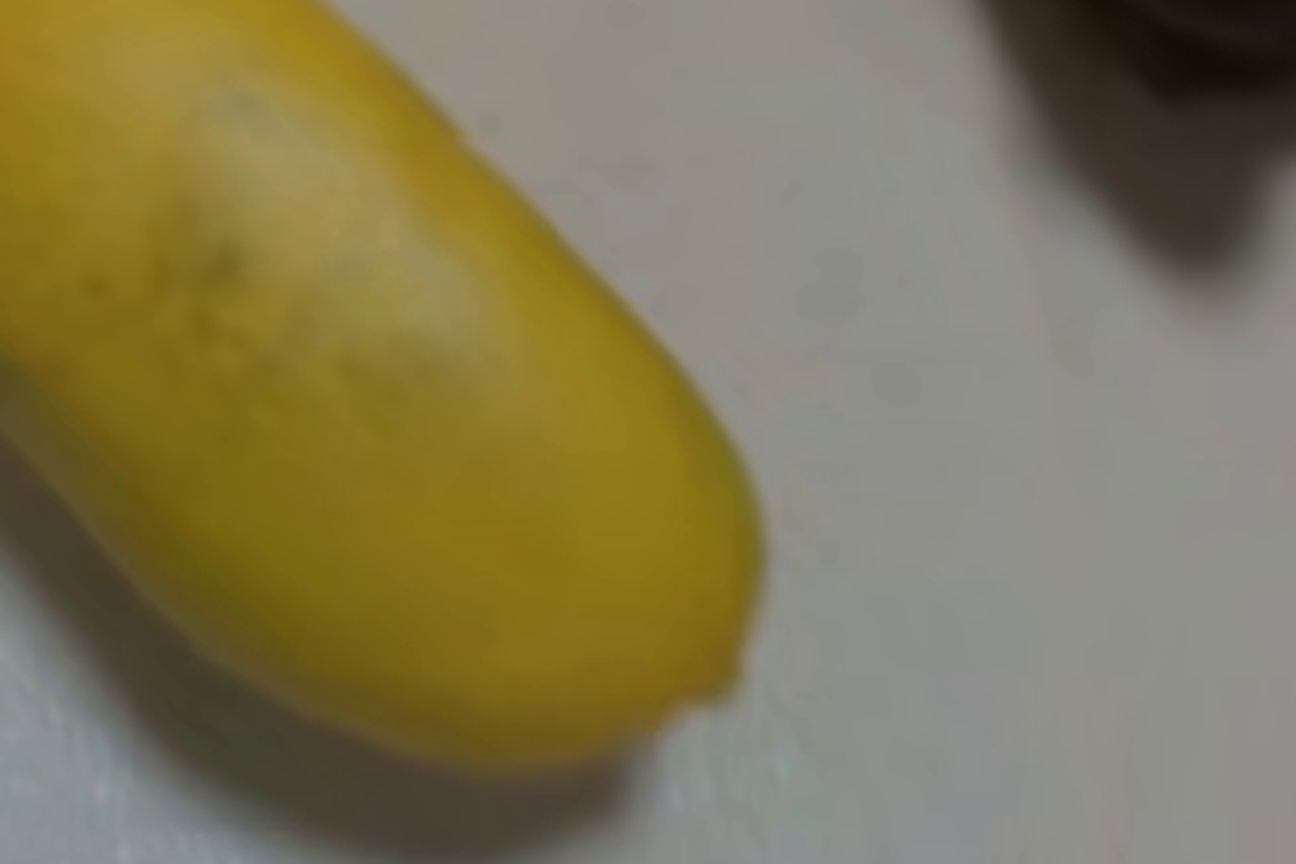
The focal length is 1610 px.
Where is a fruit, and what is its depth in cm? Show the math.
Location: (332, 393)
Endpoints: (85, 521), (468, 151)
Apparent span = √((468 - 85)² + (521 - 151)²) = 533 px
Real span ≈ 5.5 cm
Depth = focal length · real span / apparent span = 1610 · 5.5 / 533 = 16.6 cm
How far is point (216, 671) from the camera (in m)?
0.208
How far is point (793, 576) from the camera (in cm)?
22.3
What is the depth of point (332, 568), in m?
0.158
